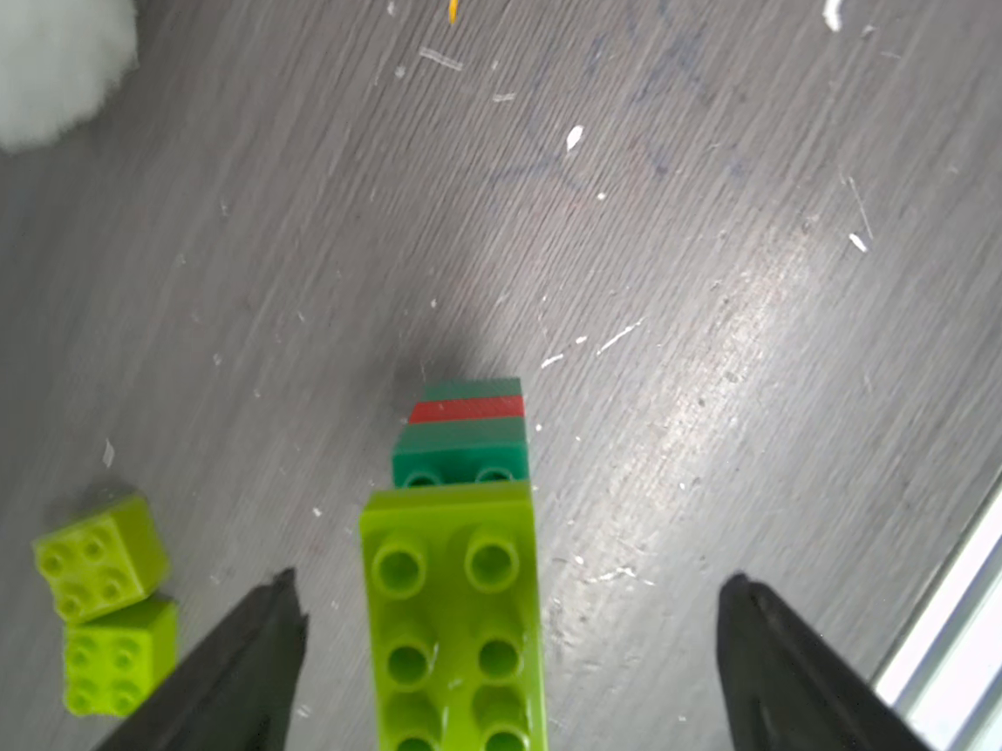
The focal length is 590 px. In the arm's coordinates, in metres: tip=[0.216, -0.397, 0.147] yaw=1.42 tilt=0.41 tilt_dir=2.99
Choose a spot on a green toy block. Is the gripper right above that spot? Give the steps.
Green toy block: at (457, 656)
Going straight down, the gripper lands at: (498, 598)
Offset right in the picture ~ -0.008 m
Offset up in the picture ~ -0.010 m
Picture right, in the arm's axes = (cos(yaw), sin(yaw)) = (cos(1.42), sin(1.42)) = (0.150, 0.989)
Picture up, in the arm's axes = (-sin(yaw), cos(yaw)) = (-0.989, 0.150)
Move = offset right * picture right + offset up * picture up = -0.008 * (0.150, 0.989) + (-0.010) * (-0.989, 0.150) = (0.009, -0.009) m
Goal = tip + move = (0.216, -0.397) + (0.009, -0.009) = (0.225, -0.406) m
Length of the move = sqrt(0.009**2 + (-0.009)**2) = 0.013 m
Lined up (within 0.02 m)? 0.013 < 0.02, so yes
